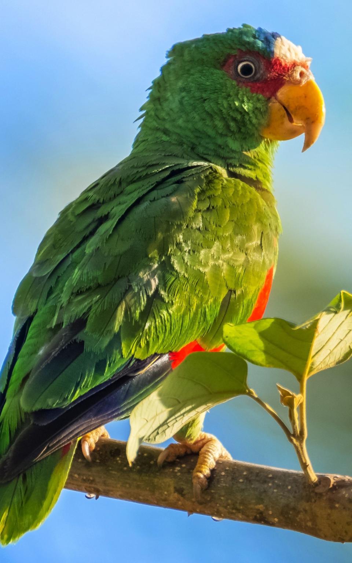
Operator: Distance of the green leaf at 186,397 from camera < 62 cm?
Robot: yes
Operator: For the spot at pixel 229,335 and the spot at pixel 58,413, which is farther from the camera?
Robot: the spot at pixel 58,413
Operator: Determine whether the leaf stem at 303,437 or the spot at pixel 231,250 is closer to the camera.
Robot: the leaf stem at 303,437
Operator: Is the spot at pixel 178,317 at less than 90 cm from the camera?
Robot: yes
